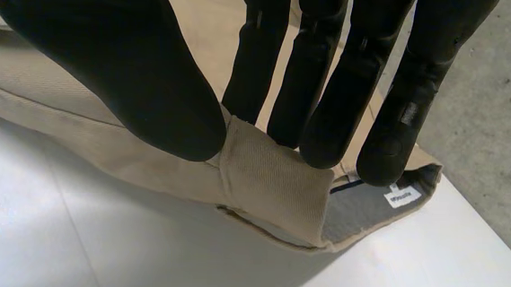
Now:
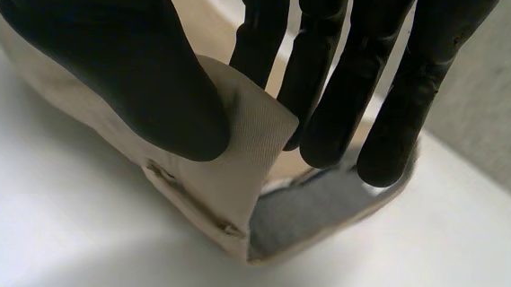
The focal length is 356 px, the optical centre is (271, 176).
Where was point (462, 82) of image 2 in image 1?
[462, 88]
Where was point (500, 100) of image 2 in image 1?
[500, 116]
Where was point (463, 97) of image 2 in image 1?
[460, 105]
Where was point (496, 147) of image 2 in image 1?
[484, 169]
